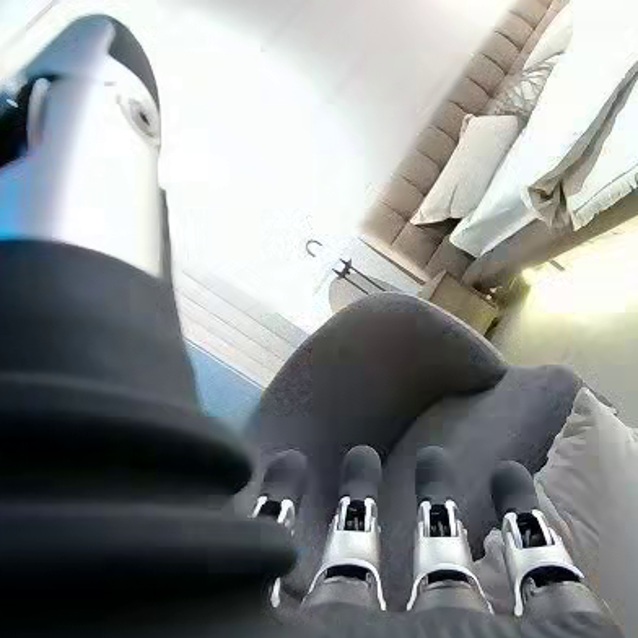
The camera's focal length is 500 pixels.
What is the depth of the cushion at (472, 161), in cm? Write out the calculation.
Real size ≈ 64.4 cm
Edge pixels: (441, 221), (497, 116)
Size in pixels = sqrt((497 - 441)^2 + (221 - 116)^2) = 119 px
Distance from the camera = focal length * real size / size in pixels = 500 * 64.4 / 119 = 270.6 cm
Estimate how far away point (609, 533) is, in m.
0.730
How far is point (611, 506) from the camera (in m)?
0.737
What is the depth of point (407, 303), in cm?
112.3
